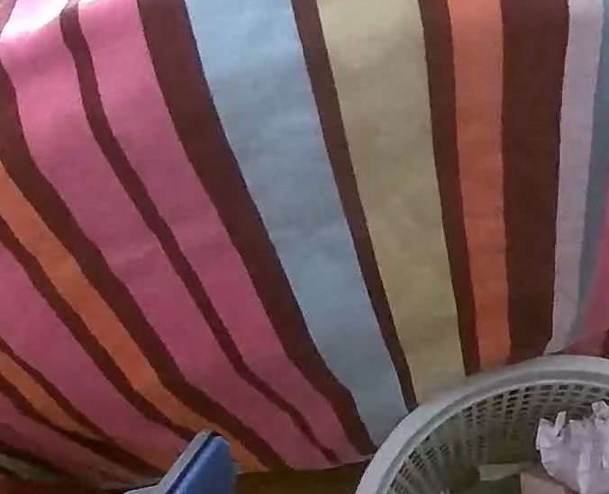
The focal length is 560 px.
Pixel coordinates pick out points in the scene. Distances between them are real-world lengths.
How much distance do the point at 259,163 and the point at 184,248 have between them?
0.046 meters

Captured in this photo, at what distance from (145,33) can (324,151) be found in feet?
0.227

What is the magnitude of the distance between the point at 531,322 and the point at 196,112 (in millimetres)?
188

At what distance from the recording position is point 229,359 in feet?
0.816

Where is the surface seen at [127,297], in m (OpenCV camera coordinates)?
(-0.072, 0.019, 0.214)

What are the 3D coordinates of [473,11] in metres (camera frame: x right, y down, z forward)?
(0.046, -0.071, 0.149)

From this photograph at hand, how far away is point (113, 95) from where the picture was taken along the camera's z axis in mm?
159

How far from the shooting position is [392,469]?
292 mm

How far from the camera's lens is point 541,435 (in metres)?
0.306

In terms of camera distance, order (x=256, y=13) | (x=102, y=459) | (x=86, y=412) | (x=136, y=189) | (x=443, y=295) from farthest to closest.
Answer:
(x=102, y=459) → (x=86, y=412) → (x=443, y=295) → (x=136, y=189) → (x=256, y=13)

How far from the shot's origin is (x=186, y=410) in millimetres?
278

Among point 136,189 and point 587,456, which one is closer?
point 136,189

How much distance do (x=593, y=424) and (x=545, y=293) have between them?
0.118m

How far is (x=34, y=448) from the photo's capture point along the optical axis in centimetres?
29.9

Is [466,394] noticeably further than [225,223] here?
Yes

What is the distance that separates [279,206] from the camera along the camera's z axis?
0.191 m

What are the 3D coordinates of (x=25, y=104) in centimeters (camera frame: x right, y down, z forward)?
(-9.2, -4.5, 15.8)

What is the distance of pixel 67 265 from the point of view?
0.654ft

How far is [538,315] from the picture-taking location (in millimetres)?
252

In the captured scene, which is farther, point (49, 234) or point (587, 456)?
point (587, 456)

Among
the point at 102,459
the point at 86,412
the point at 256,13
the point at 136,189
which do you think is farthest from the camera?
the point at 102,459

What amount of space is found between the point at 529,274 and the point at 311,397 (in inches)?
5.10
